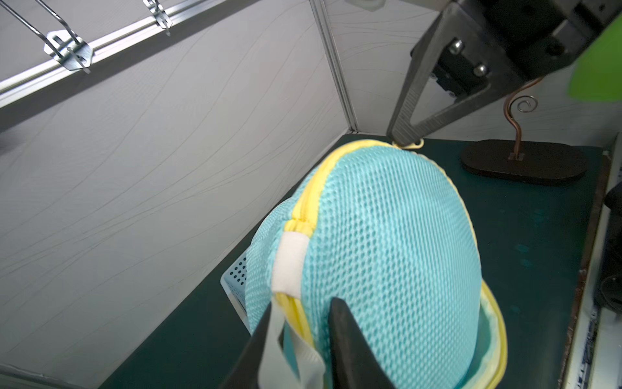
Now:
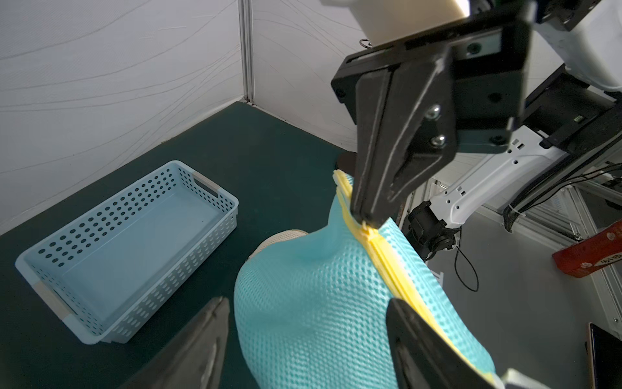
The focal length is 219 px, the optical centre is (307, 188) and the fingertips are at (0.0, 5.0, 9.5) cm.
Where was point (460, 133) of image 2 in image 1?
[520, 59]
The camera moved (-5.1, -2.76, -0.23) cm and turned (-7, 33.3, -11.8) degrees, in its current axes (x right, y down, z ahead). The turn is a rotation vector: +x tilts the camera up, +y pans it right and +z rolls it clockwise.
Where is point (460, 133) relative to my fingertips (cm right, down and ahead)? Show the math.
Match in image 1: (520, 59)
Lens distortion: small
Without the rotation = (520, 59) rotated by (7, -33.3, 11.8) degrees = (372, 91)
Disparity in x = 372 - 460 = -88 px
Pixels from centre = 372 - 307 = 65 px
Depth = (focal length * move right - pixels from centre * move ahead) / disparity = (219 * (-5.1) - 65 * (-0.23)) / (-88) = (-1116.9 - (-14.95)) / (-88) = -1101.95 / (-88) = 12.5 cm
Right of the camera ≈ 8.8 cm
Down from the camera ≈ -2.9 cm
Offset = (right, down, depth) - fingertips = (8.8, -2.9, 12.5) - (0.0, 5.0, 9.5) = (8.8, -7.9, 3.0) cm
Between the fingers? no
